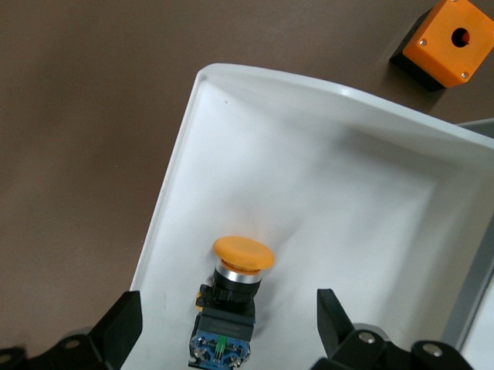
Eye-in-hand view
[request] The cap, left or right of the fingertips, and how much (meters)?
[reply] right by 0.008 metres
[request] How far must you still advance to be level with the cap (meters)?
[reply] about 0.007 metres
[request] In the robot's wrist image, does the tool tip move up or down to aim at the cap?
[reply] up
